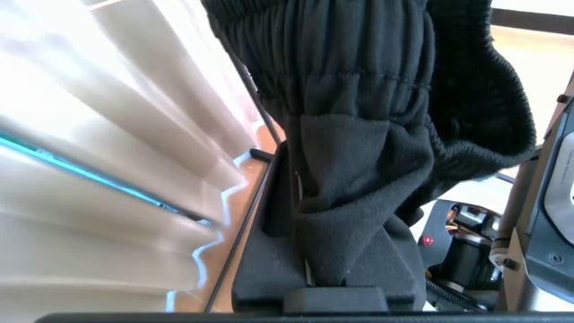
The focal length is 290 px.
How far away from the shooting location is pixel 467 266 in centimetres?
84.1

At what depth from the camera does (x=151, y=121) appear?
76.9 centimetres

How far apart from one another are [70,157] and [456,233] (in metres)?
1.048

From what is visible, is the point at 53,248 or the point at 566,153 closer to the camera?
the point at 566,153

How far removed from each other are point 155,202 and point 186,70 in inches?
16.01

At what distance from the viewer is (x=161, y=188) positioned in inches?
34.52

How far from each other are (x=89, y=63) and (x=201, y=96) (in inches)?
13.92

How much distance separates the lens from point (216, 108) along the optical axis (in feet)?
3.283

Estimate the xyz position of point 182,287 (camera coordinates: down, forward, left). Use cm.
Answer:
(50.1, 116.1, 40.8)

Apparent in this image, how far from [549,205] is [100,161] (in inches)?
31.41

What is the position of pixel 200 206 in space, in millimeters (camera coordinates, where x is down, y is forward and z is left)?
(166, 1088, 314)

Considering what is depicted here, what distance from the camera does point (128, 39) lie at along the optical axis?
0.631 m

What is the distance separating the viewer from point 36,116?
0.533 meters

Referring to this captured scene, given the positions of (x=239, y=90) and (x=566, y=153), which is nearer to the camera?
(x=566, y=153)

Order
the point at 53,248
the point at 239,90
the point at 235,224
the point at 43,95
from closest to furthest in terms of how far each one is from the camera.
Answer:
the point at 43,95, the point at 53,248, the point at 239,90, the point at 235,224

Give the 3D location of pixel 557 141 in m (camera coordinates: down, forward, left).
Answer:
(-0.024, 0.333, -0.314)

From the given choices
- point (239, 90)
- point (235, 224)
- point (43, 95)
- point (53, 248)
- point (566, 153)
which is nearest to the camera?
point (566, 153)

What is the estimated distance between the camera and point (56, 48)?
0.522 meters

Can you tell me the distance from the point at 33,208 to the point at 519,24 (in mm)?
1917

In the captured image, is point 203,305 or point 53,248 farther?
point 203,305

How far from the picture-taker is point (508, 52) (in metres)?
1.314

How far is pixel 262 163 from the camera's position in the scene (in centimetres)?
138.5

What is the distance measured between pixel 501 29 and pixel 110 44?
1641mm
